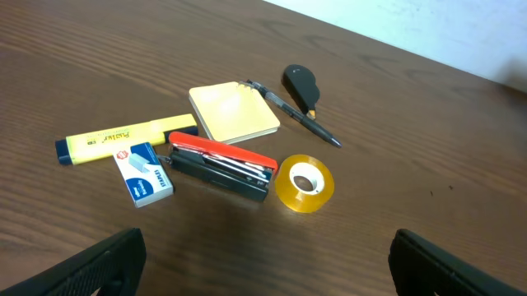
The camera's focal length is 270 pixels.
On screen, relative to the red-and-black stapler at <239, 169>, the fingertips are lower.
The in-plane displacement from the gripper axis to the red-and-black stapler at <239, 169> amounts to 2.3 centimeters left and 5.2 centimeters down.
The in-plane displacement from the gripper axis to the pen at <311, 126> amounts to 5.6 centimeters right and 4.6 centimeters down.
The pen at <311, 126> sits 24.2 centimeters from the gripper's fingertips.
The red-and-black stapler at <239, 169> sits 15.0 centimeters from the gripper's fingertips.
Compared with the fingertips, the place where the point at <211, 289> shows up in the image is lower.
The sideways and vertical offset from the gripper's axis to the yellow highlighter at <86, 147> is 14.8 centimeters left and 2.5 centimeters down.
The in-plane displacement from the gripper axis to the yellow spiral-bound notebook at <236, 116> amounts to 3.1 centimeters left and 2.6 centimeters down.
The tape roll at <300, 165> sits 17.4 centimeters from the gripper's fingertips.
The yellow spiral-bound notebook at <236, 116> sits 21.2 centimeters from the gripper's fingertips.
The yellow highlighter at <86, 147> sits 19.7 centimeters from the gripper's fingertips.
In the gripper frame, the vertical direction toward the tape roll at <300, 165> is down.
